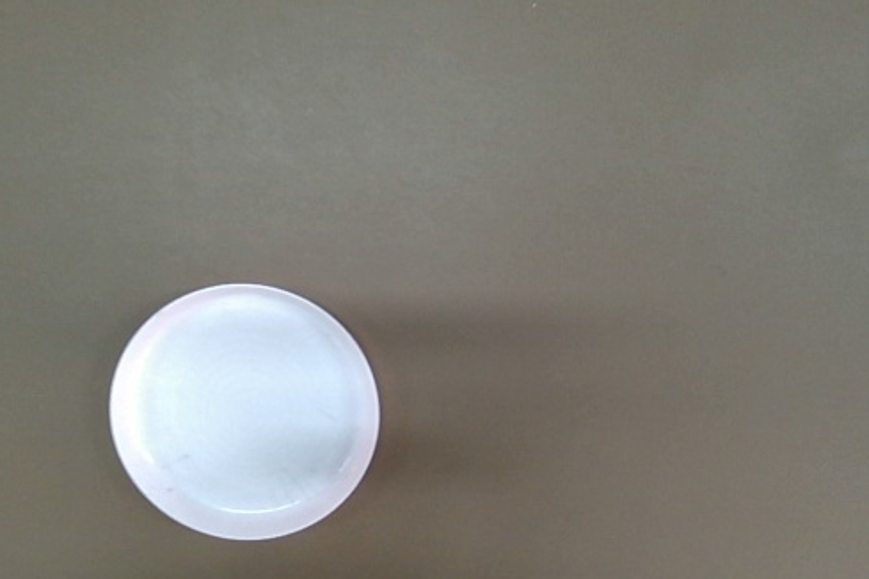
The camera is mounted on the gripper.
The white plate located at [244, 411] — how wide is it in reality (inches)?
about 7.3 inches
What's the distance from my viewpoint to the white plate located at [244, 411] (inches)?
about 19.5 inches
